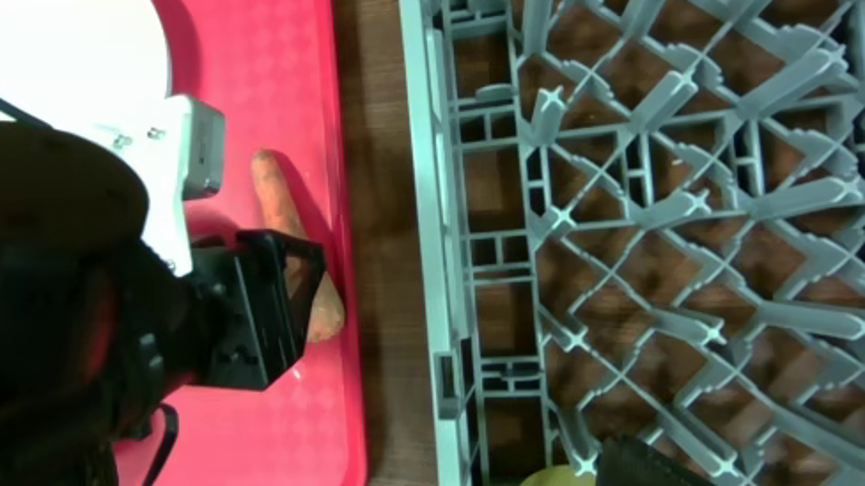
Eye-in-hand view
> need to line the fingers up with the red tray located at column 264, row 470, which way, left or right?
left
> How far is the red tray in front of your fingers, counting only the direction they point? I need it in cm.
approx. 20.8 centimeters
